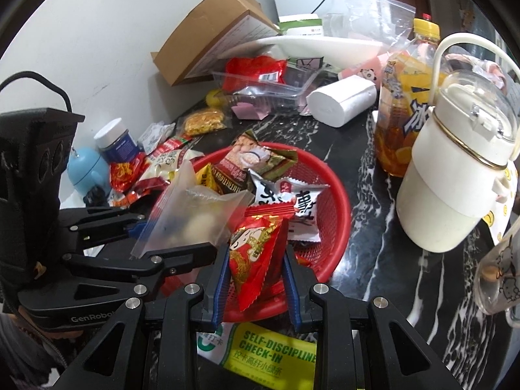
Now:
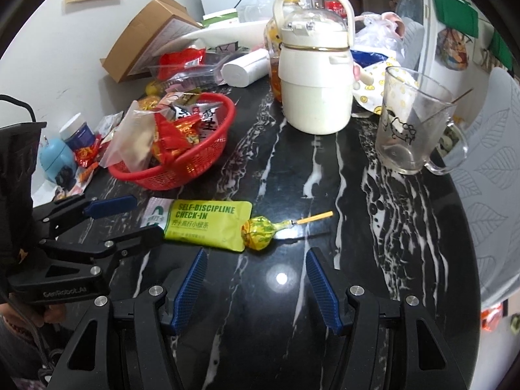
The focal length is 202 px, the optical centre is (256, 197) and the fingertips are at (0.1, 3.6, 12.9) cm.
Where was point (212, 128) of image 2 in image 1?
[306, 223]
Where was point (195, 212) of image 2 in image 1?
[266, 349]
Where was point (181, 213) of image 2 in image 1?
[247, 344]
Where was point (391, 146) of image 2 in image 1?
[490, 282]
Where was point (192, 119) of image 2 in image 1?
[281, 211]
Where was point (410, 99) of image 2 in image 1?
out of view
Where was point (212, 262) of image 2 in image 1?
out of view
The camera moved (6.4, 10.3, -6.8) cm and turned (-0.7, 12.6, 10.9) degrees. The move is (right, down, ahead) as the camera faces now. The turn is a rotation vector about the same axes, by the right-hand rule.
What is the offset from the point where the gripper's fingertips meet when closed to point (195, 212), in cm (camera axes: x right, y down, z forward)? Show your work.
Same point in image 1: (266, 349)
Lens distortion: too large to triangulate
Estimated depth: about 19.7 cm
Right of the camera: about -6.2 cm
Down from the camera: about 1.5 cm
From the fingertips = (right, down, depth) - fingertips = (-6.2, 1.5, 19.7) - (0.1, 3.6, 12.9) = (-6.3, -2.1, 6.8) cm
Between the fingers? no
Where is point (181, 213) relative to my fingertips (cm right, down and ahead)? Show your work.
Same point in image 1: (247, 344)
Lens distortion: too large to triangulate
Estimated depth: about 19.9 cm
Right of the camera: about -7.8 cm
Down from the camera: about 1.6 cm
From the fingertips = (right, down, depth) - fingertips = (-7.8, 1.6, 19.9) - (0.1, 3.6, 12.9) = (-7.9, -2.0, 7.0) cm
Between the fingers? no
